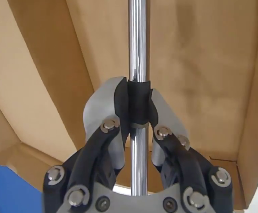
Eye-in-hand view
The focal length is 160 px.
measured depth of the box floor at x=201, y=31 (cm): 15.3
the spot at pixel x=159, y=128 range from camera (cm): 9.6
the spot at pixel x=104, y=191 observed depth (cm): 6.7
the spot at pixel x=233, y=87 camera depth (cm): 17.3
